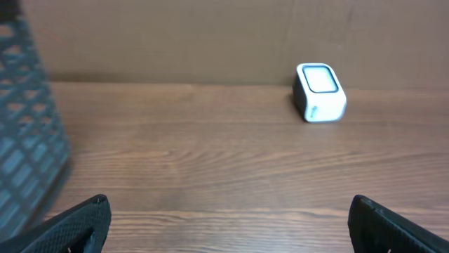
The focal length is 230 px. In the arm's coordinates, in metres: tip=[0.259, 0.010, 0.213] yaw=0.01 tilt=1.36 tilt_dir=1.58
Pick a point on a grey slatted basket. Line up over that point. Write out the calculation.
Grey slatted basket: at (33, 138)
Where the gripper would land: below the image
Offset right in the image ≈ -0.230 m
Offset up in the image ≈ 0.152 m
Image right, in the arm's axes = (cos(yaw), sin(yaw)) = (cos(0.01), sin(0.01)) = (1.000, 0.010)
Image up, in the arm's axes = (-sin(yaw), cos(yaw)) = (-0.010, 1.000)
Move = offset right · image right + offset up · image up = -0.230 · (1.000, 0.010) + 0.152 · (-0.010, 1.000) = (-0.232, 0.150) m
New position = tip + move = (0.259, 0.010) + (-0.232, 0.150) = (0.027, 0.160) m
Length of the move = √((-0.232)² + 0.150²) = 0.276 m
Lined up to begin with (within 0.02 m)? 0.276 ≥ 0.02, so no
